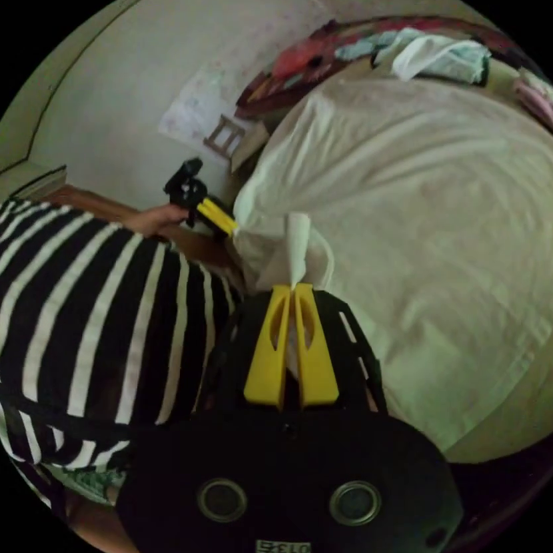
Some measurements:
In this picture, how far from the camera is pixel 369,300? In inches, please. A rough figure will do. Say it as you would aloud. Ten inches.
What is the distance between the camera and pixel 324,354? In inches, please. A rough figure will do. Say it as you would aloud. Three inches.
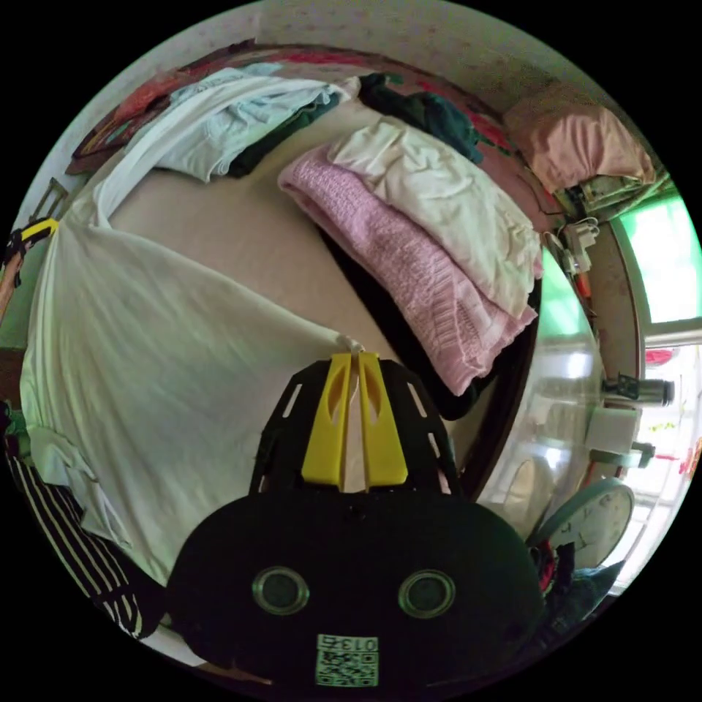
In this picture, how far from the camera is pixel 177,319? In inches, please. A rough figure will do. Say it as you would aloud. Seven inches.
What is the distance between the camera and pixel 460,371? In inches, please. A rough figure will do. Say it as you would aloud. Eight inches.
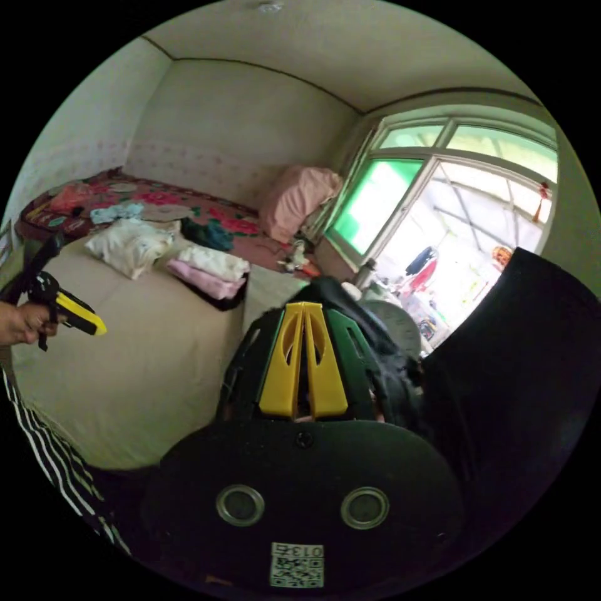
In this picture, how far from the camera is pixel 220,287? In inches, please. A rough figure will do. Say it as you would aloud. Twenty-nine inches.
What is the distance between the camera and pixel 364,265? In inches, please. A rough figure will do. Say it as you would aloud. Forty-four inches.
